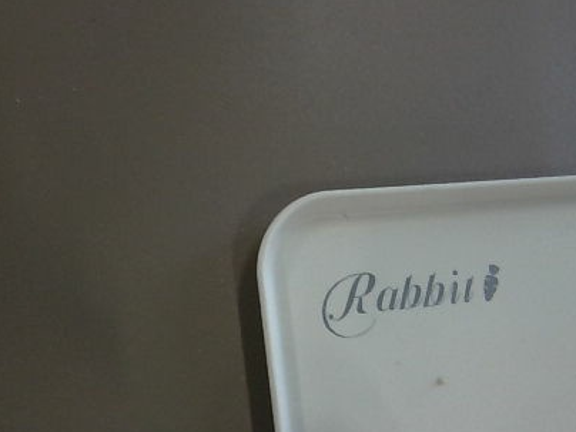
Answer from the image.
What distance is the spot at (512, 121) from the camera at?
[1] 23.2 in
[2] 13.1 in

[2]

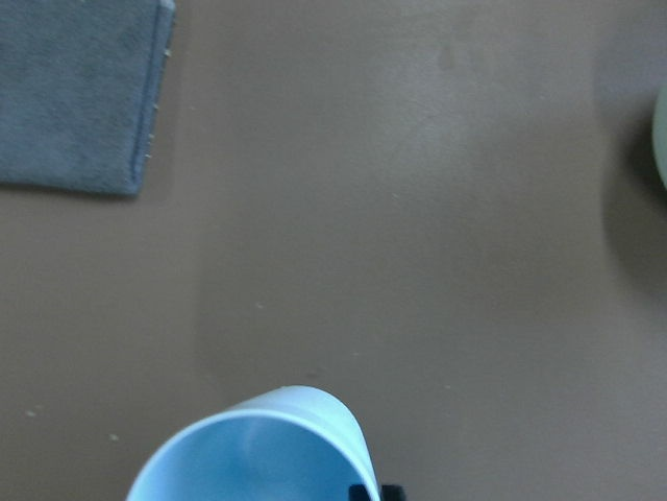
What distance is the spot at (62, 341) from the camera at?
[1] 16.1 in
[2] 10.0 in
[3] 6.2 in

[2]

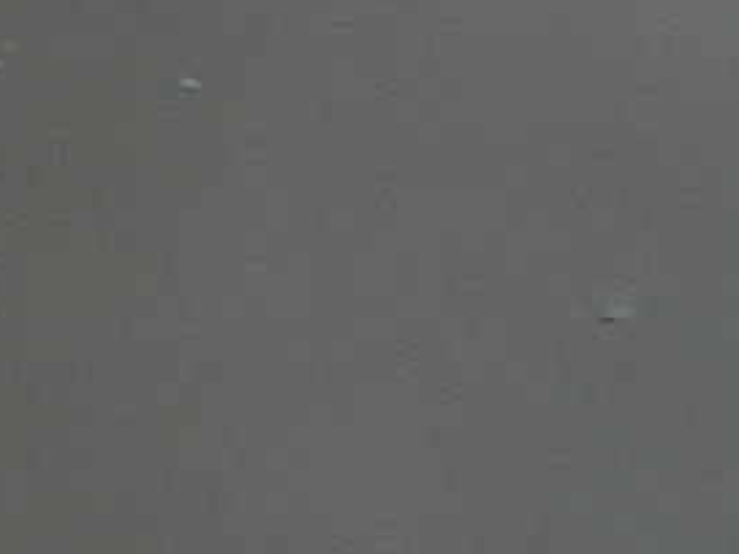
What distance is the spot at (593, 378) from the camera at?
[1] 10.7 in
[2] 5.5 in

[1]

